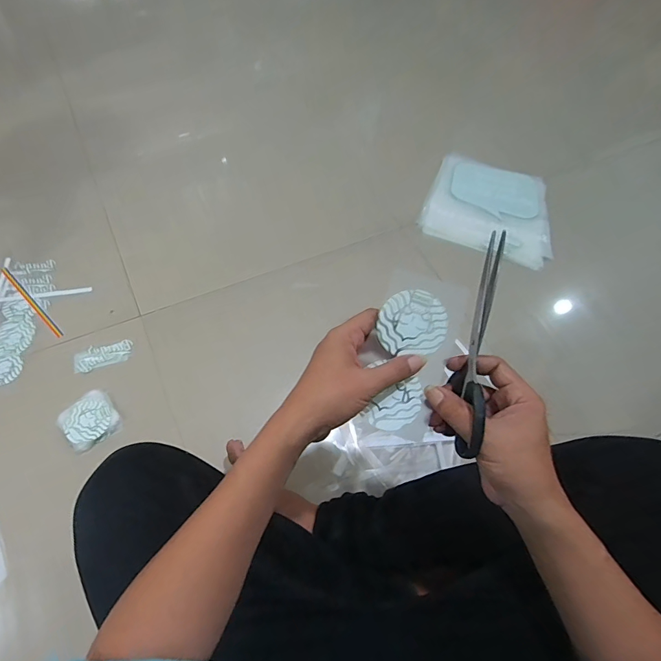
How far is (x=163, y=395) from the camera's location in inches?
25.43

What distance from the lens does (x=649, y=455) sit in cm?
45.9

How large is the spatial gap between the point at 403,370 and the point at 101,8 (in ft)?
6.968

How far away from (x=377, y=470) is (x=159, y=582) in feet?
1.412

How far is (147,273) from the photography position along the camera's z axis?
772mm

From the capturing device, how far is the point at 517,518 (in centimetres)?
37.0

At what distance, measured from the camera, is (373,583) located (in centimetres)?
45.3

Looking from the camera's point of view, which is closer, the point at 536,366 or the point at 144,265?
the point at 144,265

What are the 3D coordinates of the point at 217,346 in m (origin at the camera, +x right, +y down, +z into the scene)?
(-0.212, 0.029, 0.701)

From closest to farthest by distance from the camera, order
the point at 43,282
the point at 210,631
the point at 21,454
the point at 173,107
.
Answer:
the point at 210,631 < the point at 21,454 < the point at 43,282 < the point at 173,107

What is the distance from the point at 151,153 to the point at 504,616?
104.9cm

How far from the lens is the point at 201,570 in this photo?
0.282 m

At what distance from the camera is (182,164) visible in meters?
0.873

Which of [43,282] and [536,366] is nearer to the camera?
[43,282]

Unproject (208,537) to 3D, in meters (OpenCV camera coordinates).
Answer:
(-0.098, 0.165, 0.294)

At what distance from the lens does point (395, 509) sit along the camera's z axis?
1.788ft

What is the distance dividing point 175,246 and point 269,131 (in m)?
0.351

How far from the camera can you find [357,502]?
0.558 m

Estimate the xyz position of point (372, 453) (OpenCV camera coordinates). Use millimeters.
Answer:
(69, 212, 665)

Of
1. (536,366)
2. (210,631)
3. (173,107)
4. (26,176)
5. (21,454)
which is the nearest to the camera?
(210,631)

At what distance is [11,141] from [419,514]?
1.253m

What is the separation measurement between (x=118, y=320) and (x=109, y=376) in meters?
0.116
